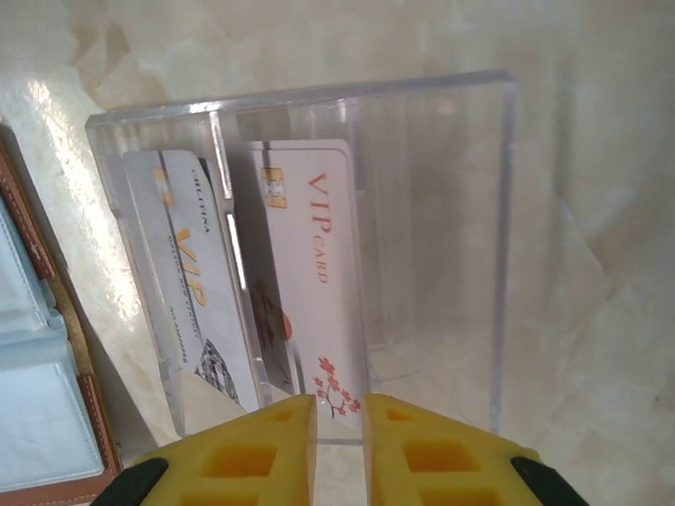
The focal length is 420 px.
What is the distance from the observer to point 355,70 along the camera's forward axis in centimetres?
14.2

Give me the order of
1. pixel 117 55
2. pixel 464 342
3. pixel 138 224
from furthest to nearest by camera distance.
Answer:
pixel 464 342 > pixel 138 224 > pixel 117 55

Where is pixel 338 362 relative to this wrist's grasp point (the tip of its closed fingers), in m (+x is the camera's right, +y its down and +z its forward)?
(-0.001, -0.004, 0.030)

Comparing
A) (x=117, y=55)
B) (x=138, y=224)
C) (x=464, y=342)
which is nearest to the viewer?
(x=117, y=55)

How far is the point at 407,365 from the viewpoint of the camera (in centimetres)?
18.5

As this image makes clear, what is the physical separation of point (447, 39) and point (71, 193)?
0.478 feet

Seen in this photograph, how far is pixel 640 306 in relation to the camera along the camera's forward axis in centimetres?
18.0

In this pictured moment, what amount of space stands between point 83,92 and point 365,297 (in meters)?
0.127

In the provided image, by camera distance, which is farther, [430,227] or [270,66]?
[430,227]

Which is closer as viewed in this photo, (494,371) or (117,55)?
(117,55)

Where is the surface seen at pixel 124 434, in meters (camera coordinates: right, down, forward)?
(-0.099, 0.083, 0.192)

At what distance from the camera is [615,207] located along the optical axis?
0.164 metres

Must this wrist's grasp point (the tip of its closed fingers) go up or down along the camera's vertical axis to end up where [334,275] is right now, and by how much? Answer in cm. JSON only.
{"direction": "up", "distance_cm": 3.0}

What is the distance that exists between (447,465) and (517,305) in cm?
12.2

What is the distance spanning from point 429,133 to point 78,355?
0.166 metres

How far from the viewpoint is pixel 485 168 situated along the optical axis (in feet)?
0.512

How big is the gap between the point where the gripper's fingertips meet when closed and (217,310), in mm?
55

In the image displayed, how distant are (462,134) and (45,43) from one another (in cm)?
14.5

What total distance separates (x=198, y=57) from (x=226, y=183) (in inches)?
2.34

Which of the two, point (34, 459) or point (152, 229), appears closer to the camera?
point (152, 229)

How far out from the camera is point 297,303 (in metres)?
0.126

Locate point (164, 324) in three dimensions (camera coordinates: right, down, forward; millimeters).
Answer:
(-72, 28, 172)

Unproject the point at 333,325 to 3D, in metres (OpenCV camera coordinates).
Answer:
(-0.001, 0.019, 0.119)

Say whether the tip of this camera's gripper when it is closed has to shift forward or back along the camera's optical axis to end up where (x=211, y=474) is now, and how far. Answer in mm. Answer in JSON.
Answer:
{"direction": "back", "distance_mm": 28}

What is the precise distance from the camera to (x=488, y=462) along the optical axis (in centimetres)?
6.2

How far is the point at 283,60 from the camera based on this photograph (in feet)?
0.460

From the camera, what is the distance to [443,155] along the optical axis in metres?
0.154
